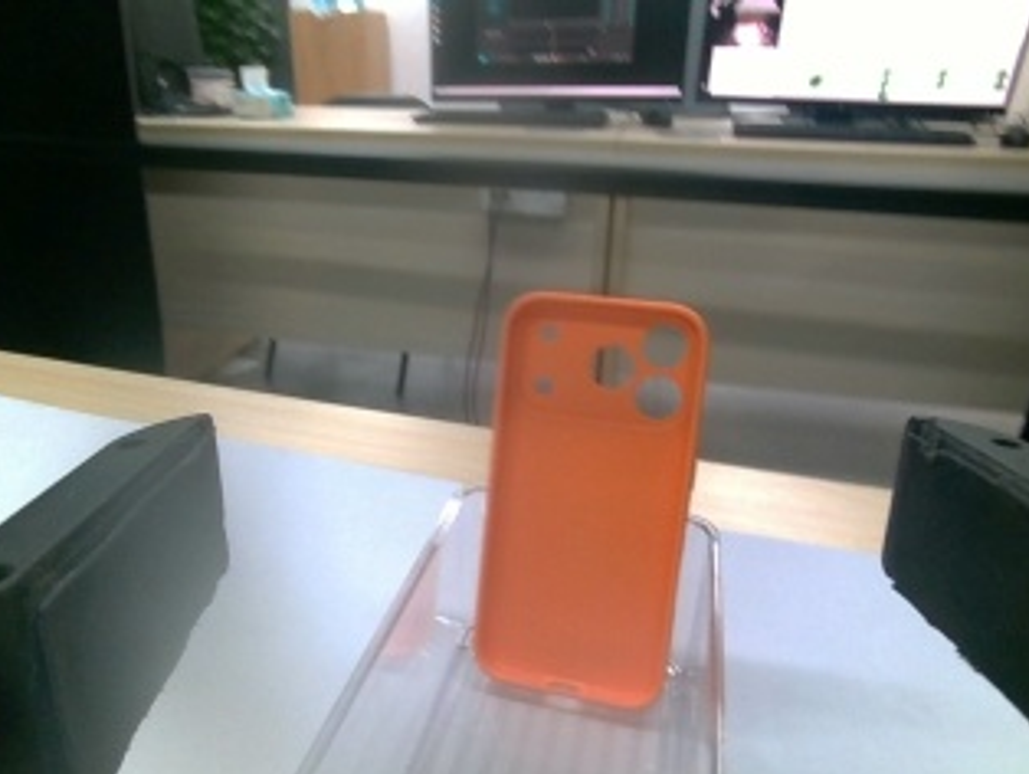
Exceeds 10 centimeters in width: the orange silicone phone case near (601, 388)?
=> No.
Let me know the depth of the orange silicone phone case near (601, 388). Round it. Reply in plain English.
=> The distance between the lens and the orange silicone phone case near (601, 388) is 11 inches.
